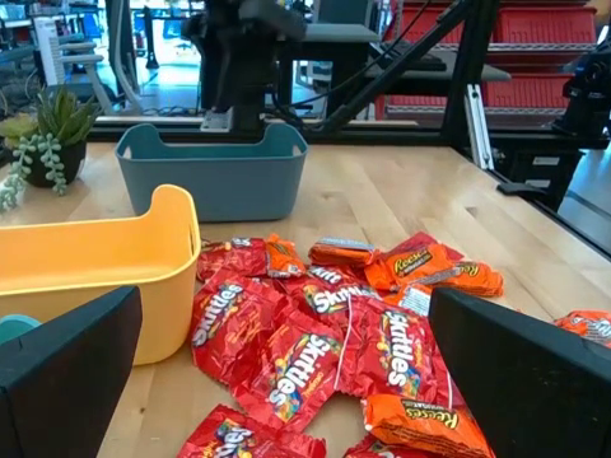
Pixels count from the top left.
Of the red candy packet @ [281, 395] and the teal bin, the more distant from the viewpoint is the teal bin.
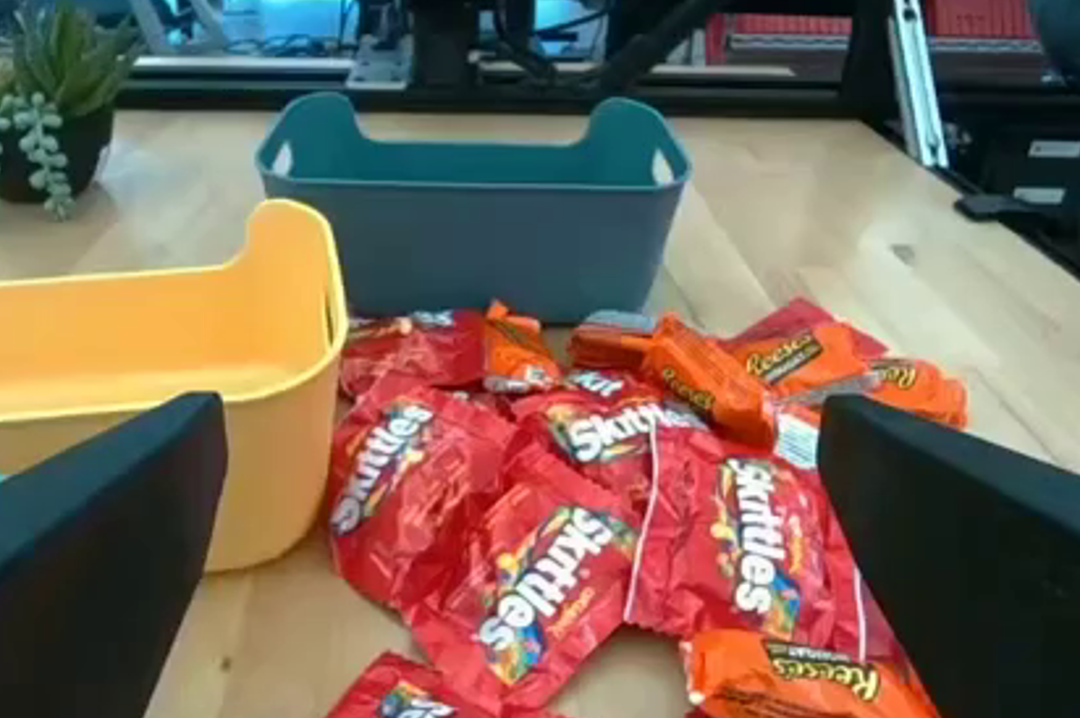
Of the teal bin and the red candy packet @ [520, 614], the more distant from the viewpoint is the teal bin.
